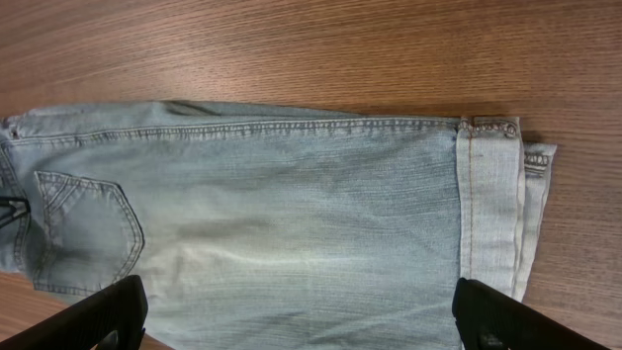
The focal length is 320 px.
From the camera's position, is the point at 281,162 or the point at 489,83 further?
the point at 281,162

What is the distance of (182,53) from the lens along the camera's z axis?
263 millimetres

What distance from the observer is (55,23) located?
29.2cm

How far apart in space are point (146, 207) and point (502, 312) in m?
0.309

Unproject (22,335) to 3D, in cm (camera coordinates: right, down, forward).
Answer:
(-5.4, 3.0, 5.9)

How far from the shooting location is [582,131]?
0.199m

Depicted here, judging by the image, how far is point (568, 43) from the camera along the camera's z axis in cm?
19.0

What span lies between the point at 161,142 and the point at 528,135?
284 mm

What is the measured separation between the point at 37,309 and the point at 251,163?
0.392 metres

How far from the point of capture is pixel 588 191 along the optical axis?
206mm

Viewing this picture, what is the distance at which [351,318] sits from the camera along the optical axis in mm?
271

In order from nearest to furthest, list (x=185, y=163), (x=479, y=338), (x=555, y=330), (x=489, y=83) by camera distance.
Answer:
(x=555, y=330) → (x=479, y=338) → (x=489, y=83) → (x=185, y=163)

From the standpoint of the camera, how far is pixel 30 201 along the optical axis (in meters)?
0.351

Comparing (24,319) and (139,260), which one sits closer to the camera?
(139,260)

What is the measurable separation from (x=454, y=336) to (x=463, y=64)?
7.92 inches

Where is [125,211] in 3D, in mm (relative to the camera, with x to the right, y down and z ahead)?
(-186, 36, 317)

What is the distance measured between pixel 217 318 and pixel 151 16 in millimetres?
280

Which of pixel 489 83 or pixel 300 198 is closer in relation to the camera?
pixel 489 83

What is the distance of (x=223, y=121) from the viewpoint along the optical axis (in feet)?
0.861

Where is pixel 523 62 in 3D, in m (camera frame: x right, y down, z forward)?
(0.132, -0.070, 0.199)

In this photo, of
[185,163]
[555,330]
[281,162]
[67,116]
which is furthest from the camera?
[67,116]

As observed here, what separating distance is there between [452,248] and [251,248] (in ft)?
0.535

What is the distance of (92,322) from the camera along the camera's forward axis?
7.0cm
